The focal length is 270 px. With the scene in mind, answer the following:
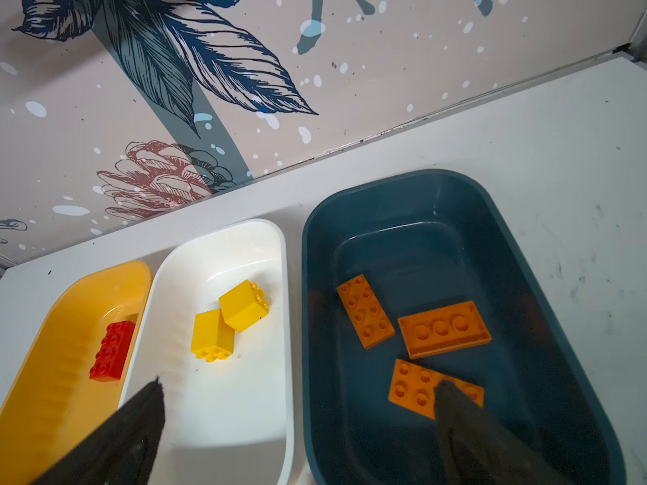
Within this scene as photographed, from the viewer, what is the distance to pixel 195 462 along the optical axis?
24.4cm

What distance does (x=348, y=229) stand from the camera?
0.313m

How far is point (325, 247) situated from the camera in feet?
0.990

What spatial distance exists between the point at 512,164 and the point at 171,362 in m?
0.430

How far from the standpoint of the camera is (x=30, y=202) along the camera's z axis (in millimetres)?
460

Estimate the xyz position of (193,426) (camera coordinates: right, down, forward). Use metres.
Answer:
(-0.131, 0.171, 0.261)

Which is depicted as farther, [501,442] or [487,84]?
[487,84]

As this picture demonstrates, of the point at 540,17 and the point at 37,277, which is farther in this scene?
the point at 37,277

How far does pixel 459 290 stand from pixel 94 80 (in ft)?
1.673

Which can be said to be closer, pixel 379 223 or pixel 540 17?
pixel 379 223

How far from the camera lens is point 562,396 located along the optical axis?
0.584ft

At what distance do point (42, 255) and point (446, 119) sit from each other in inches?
33.44

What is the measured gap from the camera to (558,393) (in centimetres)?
18.1

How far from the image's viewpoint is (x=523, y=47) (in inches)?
15.22

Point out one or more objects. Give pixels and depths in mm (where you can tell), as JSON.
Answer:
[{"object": "white tray", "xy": [282, 269]}, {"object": "teal tray", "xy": [497, 221], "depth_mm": 224}]

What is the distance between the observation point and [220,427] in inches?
10.03

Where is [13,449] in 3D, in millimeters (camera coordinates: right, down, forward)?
(-323, 201, 255)

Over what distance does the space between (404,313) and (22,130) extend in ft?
1.933
